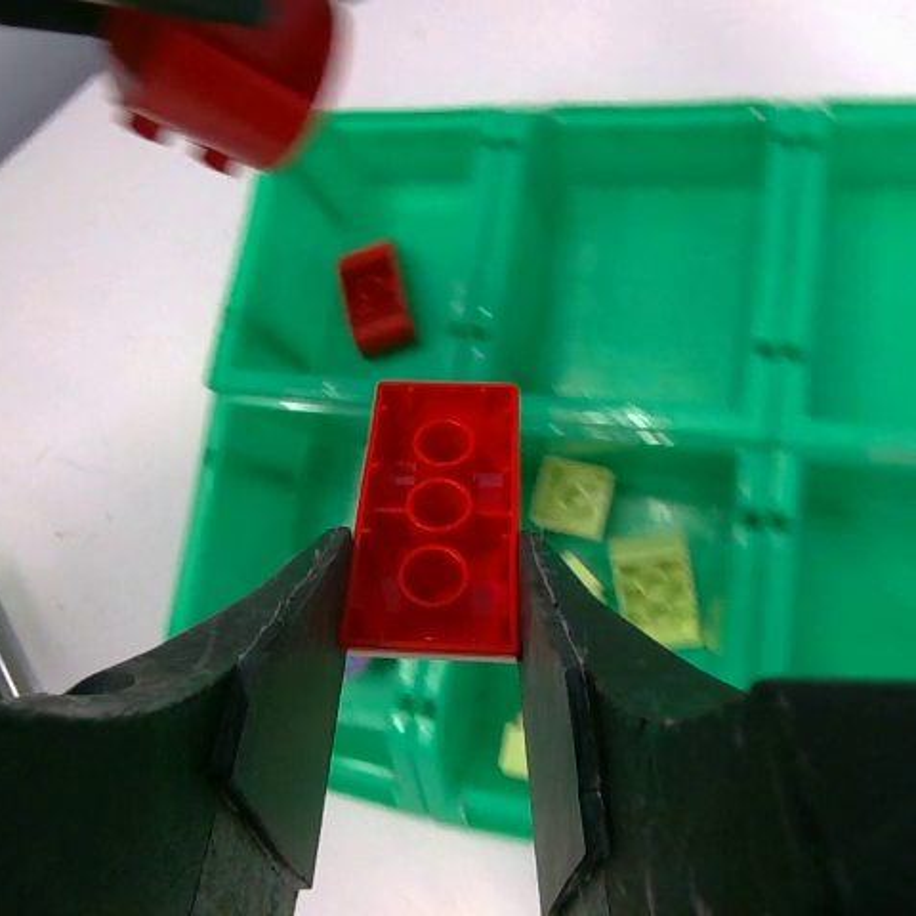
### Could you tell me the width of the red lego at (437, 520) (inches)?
Probably around 1.2 in.

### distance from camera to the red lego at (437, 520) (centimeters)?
That's 14.9 cm.

